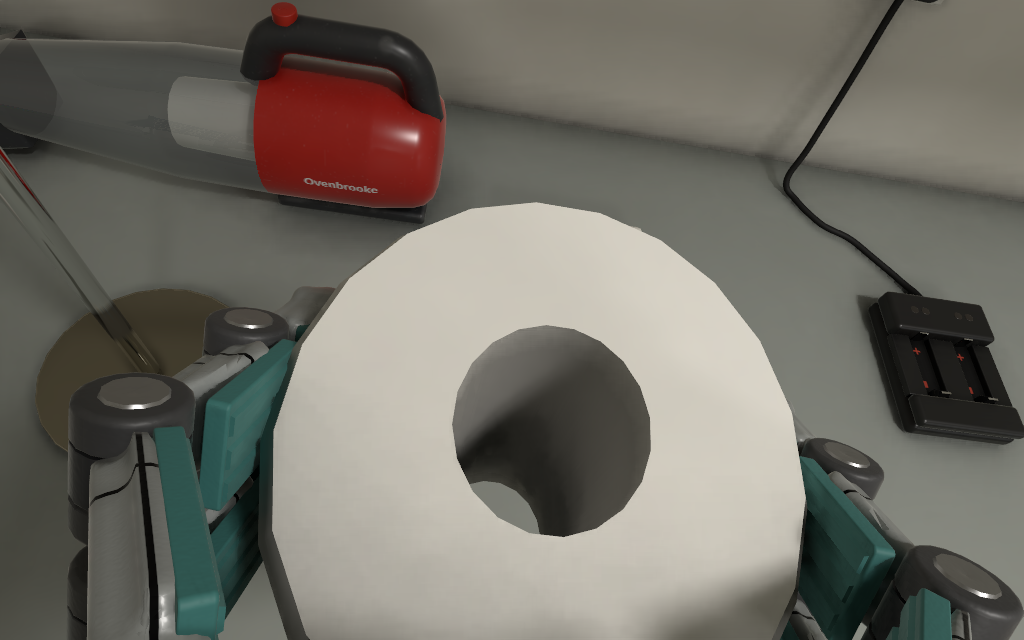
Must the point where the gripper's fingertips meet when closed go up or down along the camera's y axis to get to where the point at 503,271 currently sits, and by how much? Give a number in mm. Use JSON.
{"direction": "up", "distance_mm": 40}

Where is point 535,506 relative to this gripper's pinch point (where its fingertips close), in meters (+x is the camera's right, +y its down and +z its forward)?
(0.004, 0.030, 0.049)

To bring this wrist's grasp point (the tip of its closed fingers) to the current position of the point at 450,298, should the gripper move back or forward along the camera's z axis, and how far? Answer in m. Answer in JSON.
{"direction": "back", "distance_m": 0.028}

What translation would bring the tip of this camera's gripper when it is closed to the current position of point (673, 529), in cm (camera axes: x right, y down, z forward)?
(2.4, 0.5, -4.5)

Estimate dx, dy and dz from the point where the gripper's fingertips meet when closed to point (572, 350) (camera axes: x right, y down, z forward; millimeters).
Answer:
(9, -24, -21)

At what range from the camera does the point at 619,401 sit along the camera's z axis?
123 mm

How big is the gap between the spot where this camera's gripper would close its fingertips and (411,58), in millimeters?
339

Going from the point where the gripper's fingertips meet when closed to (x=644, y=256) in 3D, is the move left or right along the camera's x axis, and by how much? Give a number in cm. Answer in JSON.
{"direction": "right", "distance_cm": 2.5}

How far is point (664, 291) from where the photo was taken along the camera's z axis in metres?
0.127

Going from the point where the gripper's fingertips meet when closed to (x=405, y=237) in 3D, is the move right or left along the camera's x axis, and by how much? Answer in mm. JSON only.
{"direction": "left", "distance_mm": 25}

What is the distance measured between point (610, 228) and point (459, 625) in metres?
0.084

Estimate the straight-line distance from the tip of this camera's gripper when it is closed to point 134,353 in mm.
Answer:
328

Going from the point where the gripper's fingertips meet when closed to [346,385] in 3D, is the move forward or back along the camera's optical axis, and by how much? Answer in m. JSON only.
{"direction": "back", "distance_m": 0.041}

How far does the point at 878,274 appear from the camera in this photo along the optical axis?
568 mm

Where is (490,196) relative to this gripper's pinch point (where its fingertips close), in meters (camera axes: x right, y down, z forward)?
(-0.022, -0.140, 0.397)

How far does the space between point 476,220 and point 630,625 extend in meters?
0.081

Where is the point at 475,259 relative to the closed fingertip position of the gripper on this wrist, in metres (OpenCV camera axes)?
(-0.011, -0.042, -0.022)

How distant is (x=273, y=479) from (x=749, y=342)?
92 millimetres

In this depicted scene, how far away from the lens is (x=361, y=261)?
485mm

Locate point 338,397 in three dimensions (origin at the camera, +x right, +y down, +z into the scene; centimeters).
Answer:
(-2.9, 1.3, 10.3)
